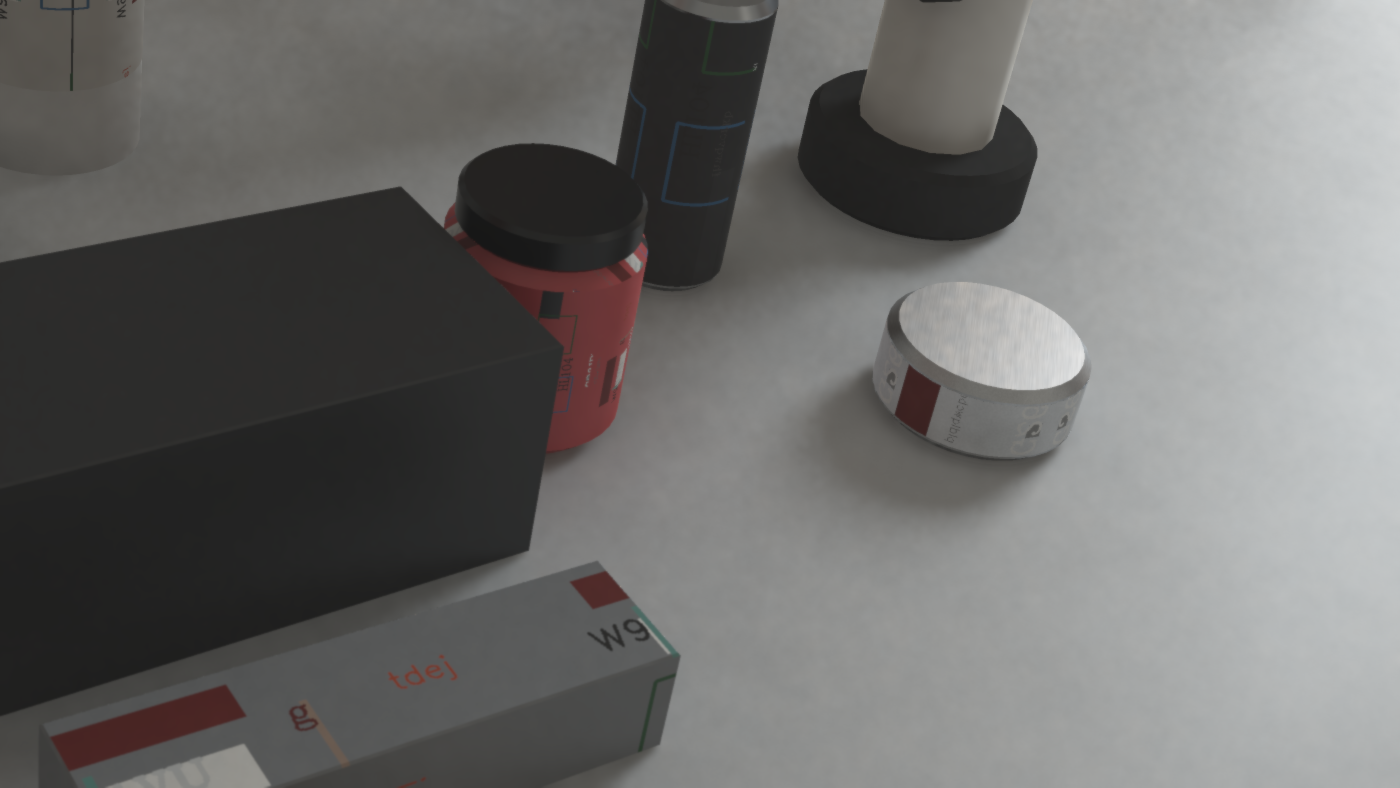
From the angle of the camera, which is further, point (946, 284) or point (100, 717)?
point (946, 284)

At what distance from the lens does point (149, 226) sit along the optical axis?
0.879 m

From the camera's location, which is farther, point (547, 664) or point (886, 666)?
point (886, 666)

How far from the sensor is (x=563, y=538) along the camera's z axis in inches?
30.00

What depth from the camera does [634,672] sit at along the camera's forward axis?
2.144 feet

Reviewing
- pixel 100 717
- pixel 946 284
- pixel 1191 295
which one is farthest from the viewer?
pixel 1191 295

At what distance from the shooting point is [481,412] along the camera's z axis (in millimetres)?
696

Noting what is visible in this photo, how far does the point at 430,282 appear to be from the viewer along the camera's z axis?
718 mm

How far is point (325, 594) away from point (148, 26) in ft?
1.395

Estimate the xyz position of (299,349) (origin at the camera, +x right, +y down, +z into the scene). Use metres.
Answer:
(-0.127, -0.014, 0.673)

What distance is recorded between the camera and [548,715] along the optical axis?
64.1 cm

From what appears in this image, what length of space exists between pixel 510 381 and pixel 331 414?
2.61 inches

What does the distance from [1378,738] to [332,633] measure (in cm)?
36.8

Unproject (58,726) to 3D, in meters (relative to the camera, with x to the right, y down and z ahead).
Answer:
(-0.178, 0.092, 0.591)

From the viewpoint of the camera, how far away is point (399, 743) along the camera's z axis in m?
0.609

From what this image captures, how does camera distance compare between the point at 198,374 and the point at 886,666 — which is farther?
the point at 886,666

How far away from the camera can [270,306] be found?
0.689 m

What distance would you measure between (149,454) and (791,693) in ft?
0.755

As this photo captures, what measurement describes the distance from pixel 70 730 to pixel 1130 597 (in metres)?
0.392

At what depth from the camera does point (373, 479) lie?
2.241 ft

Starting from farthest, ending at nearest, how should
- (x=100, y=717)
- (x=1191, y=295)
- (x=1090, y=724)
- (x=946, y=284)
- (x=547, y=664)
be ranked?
(x=1191, y=295) > (x=946, y=284) > (x=1090, y=724) > (x=547, y=664) > (x=100, y=717)

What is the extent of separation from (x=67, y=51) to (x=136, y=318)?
241mm

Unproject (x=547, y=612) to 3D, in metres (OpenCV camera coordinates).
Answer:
(-0.048, 0.068, 0.666)
